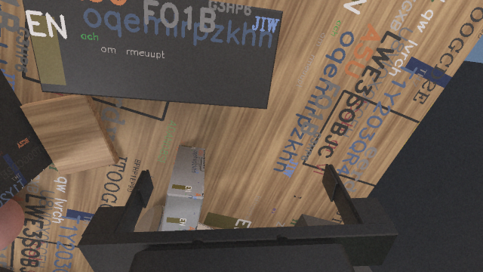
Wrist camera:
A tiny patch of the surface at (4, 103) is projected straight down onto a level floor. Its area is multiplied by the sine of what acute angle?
0°
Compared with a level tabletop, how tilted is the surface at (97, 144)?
0°
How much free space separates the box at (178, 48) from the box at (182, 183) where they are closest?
55 mm
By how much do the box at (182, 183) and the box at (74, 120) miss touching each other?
43 mm
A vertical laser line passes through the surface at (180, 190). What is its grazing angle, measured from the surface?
0°
